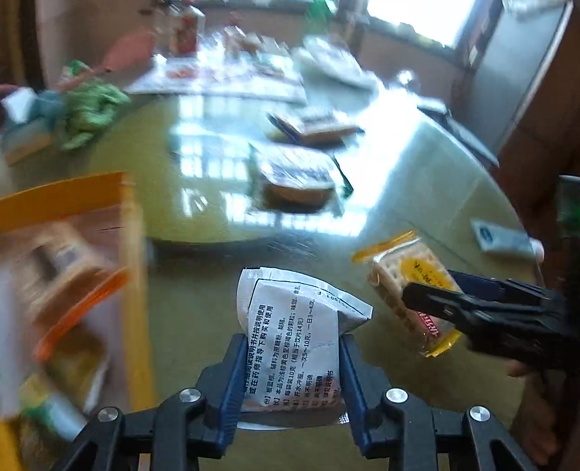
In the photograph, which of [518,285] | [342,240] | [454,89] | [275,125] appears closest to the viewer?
[518,285]

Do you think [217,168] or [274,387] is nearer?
[274,387]

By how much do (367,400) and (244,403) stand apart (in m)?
0.05

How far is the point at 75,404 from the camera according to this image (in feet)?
0.30

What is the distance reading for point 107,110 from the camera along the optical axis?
0.32 m

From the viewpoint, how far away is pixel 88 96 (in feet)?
0.94

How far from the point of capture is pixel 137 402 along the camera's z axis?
0.10 meters

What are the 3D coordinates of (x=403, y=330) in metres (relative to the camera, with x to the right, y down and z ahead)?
(0.099, 0.081, 0.225)

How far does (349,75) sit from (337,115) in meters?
0.22

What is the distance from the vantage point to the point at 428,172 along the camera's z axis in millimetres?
403

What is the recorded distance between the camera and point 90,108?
284mm

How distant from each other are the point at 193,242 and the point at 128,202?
71 mm

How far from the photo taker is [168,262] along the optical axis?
0.732 feet

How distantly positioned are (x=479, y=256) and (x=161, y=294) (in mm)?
360

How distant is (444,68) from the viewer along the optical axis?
1.28m

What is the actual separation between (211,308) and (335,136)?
10.44 inches

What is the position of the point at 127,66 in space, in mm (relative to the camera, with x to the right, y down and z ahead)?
(-384, -417, 513)

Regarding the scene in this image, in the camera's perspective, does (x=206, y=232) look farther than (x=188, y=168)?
No

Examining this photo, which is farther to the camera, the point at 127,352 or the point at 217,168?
the point at 217,168

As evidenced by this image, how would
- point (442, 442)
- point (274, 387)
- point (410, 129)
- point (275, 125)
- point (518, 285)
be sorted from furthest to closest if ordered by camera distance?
1. point (410, 129)
2. point (275, 125)
3. point (518, 285)
4. point (274, 387)
5. point (442, 442)

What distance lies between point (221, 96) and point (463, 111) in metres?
1.53

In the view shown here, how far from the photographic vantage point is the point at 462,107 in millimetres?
1334

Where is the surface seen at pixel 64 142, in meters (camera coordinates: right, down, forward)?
(-0.298, -0.134, 0.276)
